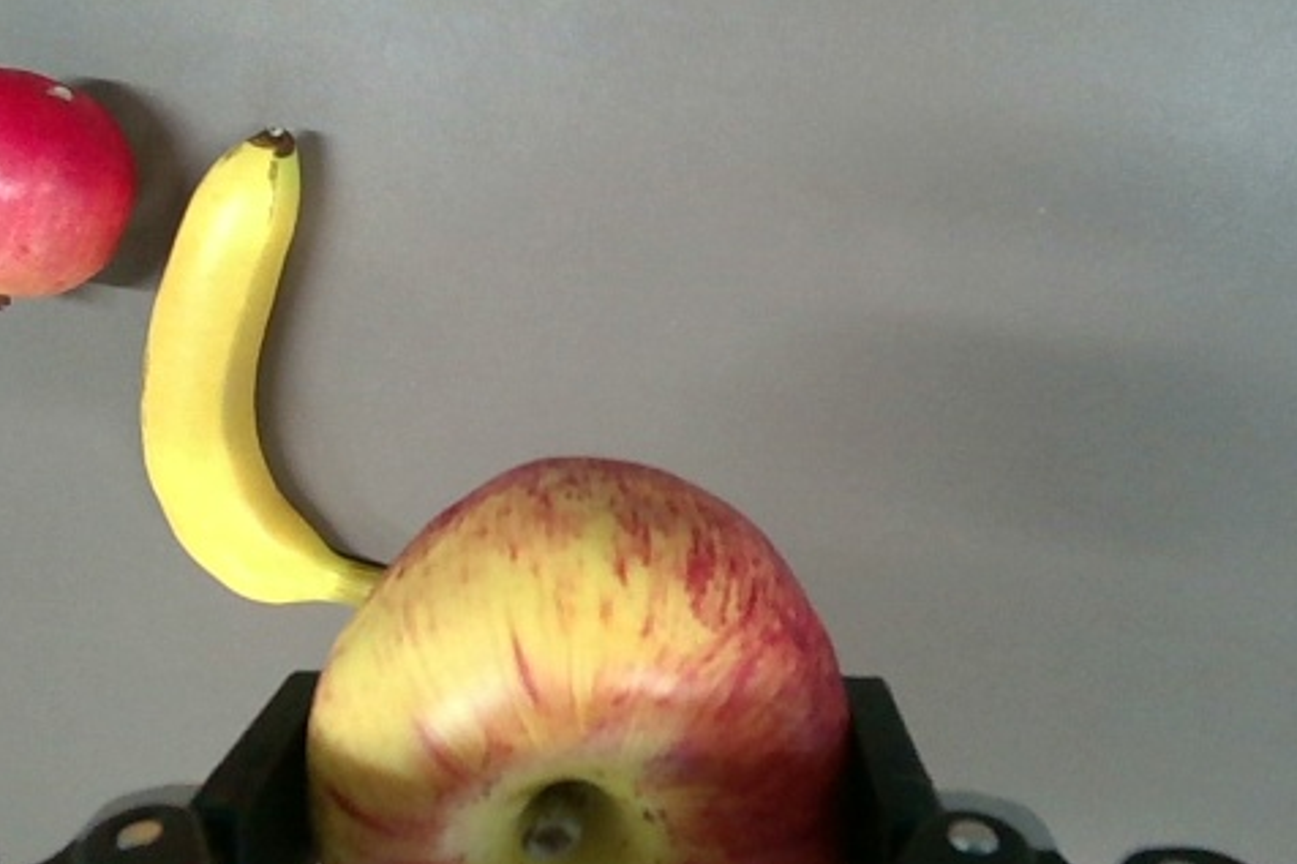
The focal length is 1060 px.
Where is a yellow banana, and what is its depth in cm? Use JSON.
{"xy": [211, 377], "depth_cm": 38.8}
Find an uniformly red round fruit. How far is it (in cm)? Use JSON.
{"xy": [6, 183], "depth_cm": 34.2}
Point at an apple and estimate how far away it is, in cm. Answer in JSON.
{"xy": [579, 734], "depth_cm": 11.7}
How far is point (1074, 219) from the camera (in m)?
0.380
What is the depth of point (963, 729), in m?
0.434
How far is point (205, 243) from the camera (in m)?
0.374
